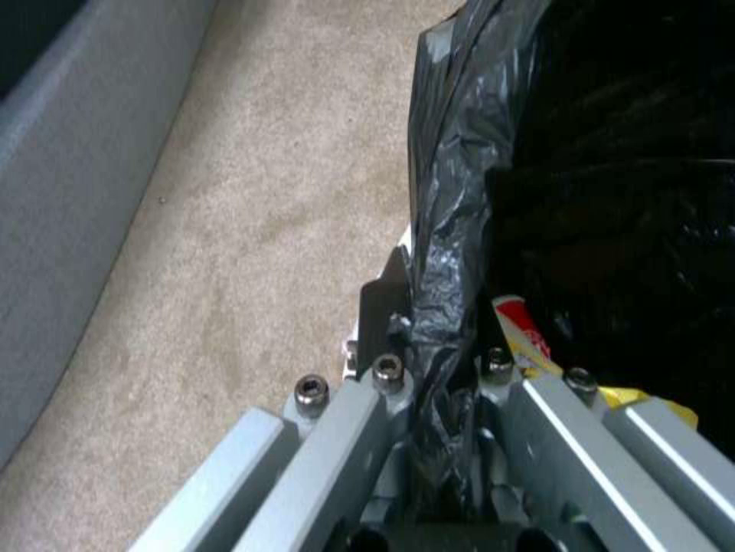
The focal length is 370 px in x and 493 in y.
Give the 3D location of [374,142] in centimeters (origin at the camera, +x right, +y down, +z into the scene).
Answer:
(1.0, -15.2, 55.3)

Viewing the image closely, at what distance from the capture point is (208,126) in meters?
0.629

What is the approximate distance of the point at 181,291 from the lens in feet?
1.661

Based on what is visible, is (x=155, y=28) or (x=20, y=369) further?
(x=155, y=28)

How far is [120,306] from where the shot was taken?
513 mm

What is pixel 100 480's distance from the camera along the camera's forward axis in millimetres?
424

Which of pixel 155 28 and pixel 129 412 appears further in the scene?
pixel 155 28

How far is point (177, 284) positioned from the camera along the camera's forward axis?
512 mm

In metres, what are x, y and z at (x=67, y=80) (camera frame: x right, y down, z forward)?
(-0.363, -0.184, 0.453)

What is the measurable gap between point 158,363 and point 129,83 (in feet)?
1.019

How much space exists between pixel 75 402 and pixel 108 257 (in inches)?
5.94

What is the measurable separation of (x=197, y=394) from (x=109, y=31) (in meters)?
0.388

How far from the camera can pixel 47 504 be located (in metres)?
0.423

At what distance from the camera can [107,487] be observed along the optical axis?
0.420m

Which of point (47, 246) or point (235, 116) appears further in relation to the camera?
point (235, 116)

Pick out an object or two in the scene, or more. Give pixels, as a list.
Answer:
- red-and-white carton [521, 326]

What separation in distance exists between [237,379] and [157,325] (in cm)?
13.7

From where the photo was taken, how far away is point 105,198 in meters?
0.514
